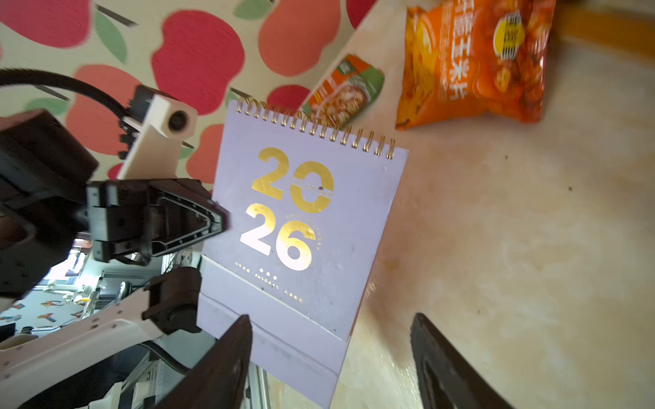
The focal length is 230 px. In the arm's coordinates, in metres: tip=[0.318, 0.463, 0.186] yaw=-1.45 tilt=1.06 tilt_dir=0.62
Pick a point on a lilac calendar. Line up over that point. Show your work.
Lilac calendar: pixel (319, 212)
Going straight down, the gripper lands at: (449, 316)
Gap right in the picture ~ -0.032 m
Gap up in the picture ~ 0.062 m
Picture right, in the arm's axes = (cos(yaw), sin(yaw)) = (cos(-1.45), sin(-1.45)) = (0.121, -0.993)
Picture up, in the arm's axes = (-sin(yaw), cos(yaw)) = (0.993, 0.121)
Move = gap right * picture right + gap up * picture up = -0.032 * (0.121, -0.993) + 0.062 * (0.993, 0.121) = (0.058, 0.039) m
New position = tip + move = (0.318, 0.463) + (0.058, 0.039) = (0.376, 0.502) m
Length of the move = sqrt(0.058**2 + 0.039**2) = 0.070 m
Lined up already (within 0.02 m)? 0.070 >= 0.02, so no
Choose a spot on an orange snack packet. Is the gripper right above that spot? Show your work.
Orange snack packet: pixel (471, 60)
Going straight down, the gripper lands at: (449, 316)
Gap right in the picture ~ 0.073 m
Gap up in the picture ~ 0.202 m
Picture right, in the arm's axes = (cos(yaw), sin(yaw)) = (cos(-1.45), sin(-1.45)) = (0.121, -0.993)
Picture up, in the arm's axes = (-sin(yaw), cos(yaw)) = (0.993, 0.121)
Move = gap right * picture right + gap up * picture up = 0.073 * (0.121, -0.993) + 0.202 * (0.993, 0.121) = (0.209, -0.048) m
New position = tip + move = (0.318, 0.463) + (0.209, -0.048) = (0.527, 0.415) m
Length of the move = sqrt(0.209**2 + (-0.048)**2) = 0.214 m
Lined up (within 0.02 m)? 0.214 >= 0.02, so no
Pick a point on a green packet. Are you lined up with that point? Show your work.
Green packet: pixel (345, 92)
Going straight down, the gripper lands at: (449, 316)
Gap right in the picture ~ -0.097 m
Gap up in the picture ~ 0.308 m
Picture right, in the arm's axes = (cos(yaw), sin(yaw)) = (cos(-1.45), sin(-1.45)) = (0.121, -0.993)
Picture up, in the arm's axes = (-sin(yaw), cos(yaw)) = (0.993, 0.121)
Move = gap right * picture right + gap up * picture up = -0.097 * (0.121, -0.993) + 0.308 * (0.993, 0.121) = (0.294, 0.134) m
New position = tip + move = (0.318, 0.463) + (0.294, 0.134) = (0.612, 0.597) m
Length of the move = sqrt(0.294**2 + 0.134**2) = 0.323 m
Lined up (within 0.02 m)? 0.323 >= 0.02, so no
